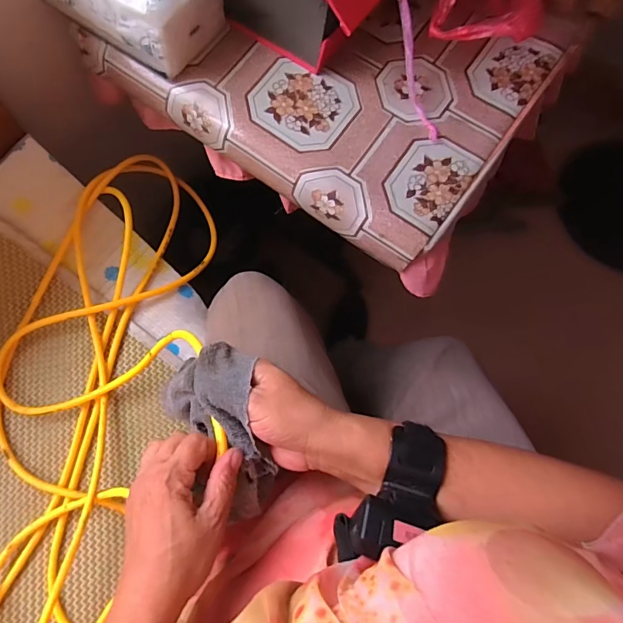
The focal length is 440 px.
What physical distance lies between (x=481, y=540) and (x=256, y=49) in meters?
0.437

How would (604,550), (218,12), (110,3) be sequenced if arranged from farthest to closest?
1. (218,12)
2. (110,3)
3. (604,550)

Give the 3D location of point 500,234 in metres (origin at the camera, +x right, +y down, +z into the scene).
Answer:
(0.498, -0.213, 1.276)

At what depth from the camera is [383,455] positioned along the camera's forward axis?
329 millimetres

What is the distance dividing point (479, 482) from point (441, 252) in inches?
7.72

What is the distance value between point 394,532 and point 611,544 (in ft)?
0.406

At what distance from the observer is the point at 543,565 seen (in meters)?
0.228

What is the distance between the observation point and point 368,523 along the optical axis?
30.3cm

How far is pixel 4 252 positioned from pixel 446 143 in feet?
1.534

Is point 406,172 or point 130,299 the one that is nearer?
point 406,172

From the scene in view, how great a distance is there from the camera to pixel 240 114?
0.405 meters

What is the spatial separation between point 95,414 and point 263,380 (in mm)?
243

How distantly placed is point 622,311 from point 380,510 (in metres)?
1.190

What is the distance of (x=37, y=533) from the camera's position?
444 mm

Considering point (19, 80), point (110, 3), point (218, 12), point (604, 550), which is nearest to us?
point (604, 550)

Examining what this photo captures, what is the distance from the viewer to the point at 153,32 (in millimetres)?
357

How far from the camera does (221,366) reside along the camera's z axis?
1.190 feet

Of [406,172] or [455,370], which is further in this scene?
[455,370]

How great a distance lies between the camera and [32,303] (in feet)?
1.567

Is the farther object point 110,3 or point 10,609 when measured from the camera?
point 10,609

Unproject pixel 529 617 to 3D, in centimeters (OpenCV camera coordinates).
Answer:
(8.8, 12.6, 20.5)

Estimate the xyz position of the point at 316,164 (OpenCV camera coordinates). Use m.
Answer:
(0.002, -0.135, 0.406)

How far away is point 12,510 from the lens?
0.450 m
